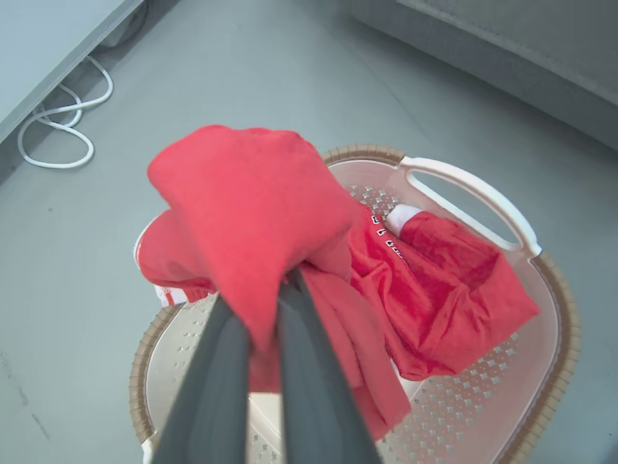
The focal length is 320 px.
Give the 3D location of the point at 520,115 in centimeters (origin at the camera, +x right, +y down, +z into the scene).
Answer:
(28.0, -15.5, 43.5)

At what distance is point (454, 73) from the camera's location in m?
0.458

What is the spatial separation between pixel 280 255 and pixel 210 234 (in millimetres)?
19

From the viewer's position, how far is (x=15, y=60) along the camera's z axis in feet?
1.146

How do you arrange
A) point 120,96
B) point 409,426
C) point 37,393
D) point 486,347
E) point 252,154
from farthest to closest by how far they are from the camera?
point 120,96 > point 37,393 > point 409,426 > point 486,347 > point 252,154

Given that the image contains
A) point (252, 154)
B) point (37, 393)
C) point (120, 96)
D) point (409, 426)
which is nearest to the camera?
point (252, 154)

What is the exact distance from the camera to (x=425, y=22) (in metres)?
0.359

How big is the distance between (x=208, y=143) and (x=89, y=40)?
50.6cm

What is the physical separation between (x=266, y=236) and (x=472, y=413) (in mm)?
263

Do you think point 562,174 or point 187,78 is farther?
point 187,78

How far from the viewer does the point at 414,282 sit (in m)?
0.273

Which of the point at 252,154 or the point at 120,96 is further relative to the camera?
the point at 120,96

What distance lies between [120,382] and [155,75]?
1.518 feet

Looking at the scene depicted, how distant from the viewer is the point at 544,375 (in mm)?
224

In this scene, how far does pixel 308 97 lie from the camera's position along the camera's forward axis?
1.508ft

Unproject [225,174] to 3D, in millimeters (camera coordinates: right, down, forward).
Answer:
(-24, -17, 89)

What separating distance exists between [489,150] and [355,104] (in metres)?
0.185

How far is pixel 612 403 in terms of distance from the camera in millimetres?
338

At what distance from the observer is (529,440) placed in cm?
20.3

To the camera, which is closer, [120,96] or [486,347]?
[486,347]

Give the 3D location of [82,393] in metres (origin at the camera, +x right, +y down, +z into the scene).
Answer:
(-0.280, 0.202, 0.358)

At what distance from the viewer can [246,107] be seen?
458mm

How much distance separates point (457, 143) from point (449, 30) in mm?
139
